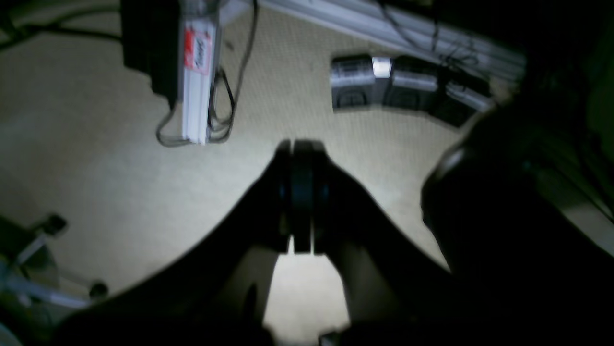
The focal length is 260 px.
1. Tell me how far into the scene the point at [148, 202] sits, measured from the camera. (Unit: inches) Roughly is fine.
35 inches
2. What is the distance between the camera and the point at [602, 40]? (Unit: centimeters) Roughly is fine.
49 centimeters
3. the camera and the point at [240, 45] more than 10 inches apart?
yes
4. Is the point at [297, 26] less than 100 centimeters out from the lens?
yes
